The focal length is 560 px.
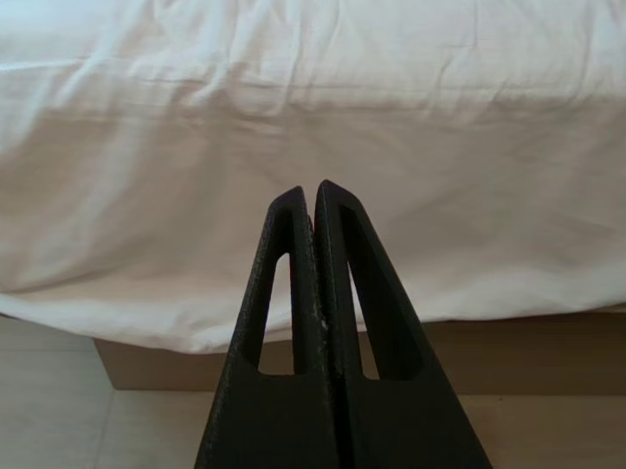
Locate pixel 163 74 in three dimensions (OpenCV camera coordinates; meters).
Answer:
(-0.114, -0.121, 0.421)

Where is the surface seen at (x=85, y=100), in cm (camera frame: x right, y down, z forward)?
(-17.7, -10.4, 42.5)

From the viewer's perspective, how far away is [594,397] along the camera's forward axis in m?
0.863

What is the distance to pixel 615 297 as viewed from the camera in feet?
1.741

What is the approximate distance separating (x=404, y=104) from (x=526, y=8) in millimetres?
128

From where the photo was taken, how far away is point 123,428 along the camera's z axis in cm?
79.4

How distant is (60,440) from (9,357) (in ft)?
0.574

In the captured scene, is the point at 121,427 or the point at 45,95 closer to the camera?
the point at 45,95

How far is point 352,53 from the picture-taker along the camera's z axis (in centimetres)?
43.0

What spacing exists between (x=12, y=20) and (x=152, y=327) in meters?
0.298

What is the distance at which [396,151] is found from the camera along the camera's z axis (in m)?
0.453

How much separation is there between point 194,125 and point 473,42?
0.220m

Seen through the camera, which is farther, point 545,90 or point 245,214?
point 245,214

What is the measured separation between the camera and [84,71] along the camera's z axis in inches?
16.61

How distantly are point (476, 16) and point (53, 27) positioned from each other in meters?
0.333

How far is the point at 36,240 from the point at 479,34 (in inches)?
16.28

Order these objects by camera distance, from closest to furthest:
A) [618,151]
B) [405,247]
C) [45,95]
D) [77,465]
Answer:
[45,95], [618,151], [405,247], [77,465]

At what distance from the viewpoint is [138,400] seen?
2.703 feet

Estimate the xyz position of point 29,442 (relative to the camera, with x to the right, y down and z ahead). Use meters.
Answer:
(-0.405, 0.297, 0.774)

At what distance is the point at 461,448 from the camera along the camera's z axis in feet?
0.245

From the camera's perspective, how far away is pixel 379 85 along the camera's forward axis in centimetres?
42.5

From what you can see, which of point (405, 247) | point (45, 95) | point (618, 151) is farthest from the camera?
point (405, 247)

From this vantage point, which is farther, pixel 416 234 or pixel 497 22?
pixel 416 234
